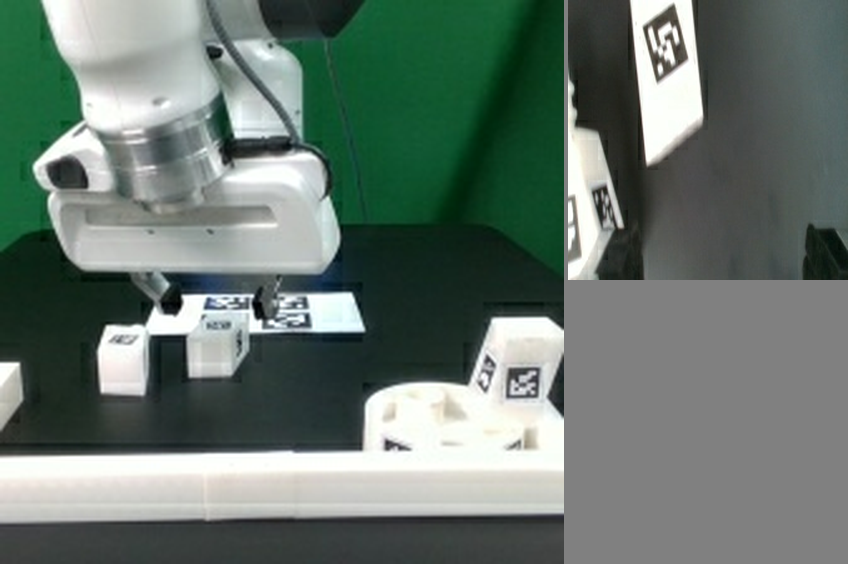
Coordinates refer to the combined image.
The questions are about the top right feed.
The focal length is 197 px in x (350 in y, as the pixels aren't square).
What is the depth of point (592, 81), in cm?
14.4
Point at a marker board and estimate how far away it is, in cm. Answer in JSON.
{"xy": [671, 88], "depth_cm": 11.3}
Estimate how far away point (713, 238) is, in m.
0.148
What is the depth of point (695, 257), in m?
0.147
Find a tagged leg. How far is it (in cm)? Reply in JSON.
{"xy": [587, 194], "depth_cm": 11.3}
